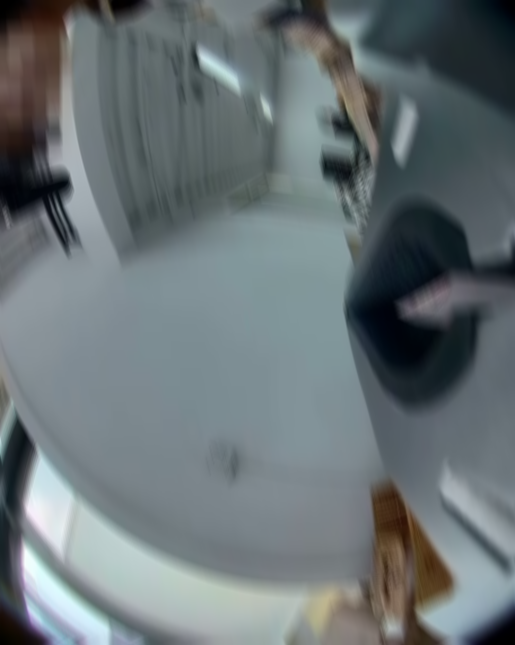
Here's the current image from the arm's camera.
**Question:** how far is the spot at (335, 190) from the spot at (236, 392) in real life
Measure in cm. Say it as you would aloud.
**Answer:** Four hundred eighty-eight centimetres.

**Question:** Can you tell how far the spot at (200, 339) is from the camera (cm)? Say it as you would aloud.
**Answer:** Sixty-eight centimetres.

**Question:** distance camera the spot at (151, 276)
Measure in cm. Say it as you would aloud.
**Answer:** Ninety-three centimetres.

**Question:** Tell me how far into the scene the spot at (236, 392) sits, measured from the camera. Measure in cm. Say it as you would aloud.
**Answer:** Fifty-six centimetres.

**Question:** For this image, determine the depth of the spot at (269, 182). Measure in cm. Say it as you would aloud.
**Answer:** Three hundred seventy-seven centimetres.

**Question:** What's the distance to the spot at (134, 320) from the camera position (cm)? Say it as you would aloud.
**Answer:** Seventy-three centimetres.

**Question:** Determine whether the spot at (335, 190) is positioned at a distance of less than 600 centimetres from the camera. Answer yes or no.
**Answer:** Yes.

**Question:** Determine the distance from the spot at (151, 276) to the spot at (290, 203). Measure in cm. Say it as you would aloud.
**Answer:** Two hundred fifty-six centimetres.

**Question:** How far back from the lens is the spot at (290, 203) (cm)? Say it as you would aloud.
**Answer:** Two hundred forty-three centimetres.

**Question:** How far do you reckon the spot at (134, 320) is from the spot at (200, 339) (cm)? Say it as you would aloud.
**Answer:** Thirty-seven centimetres.

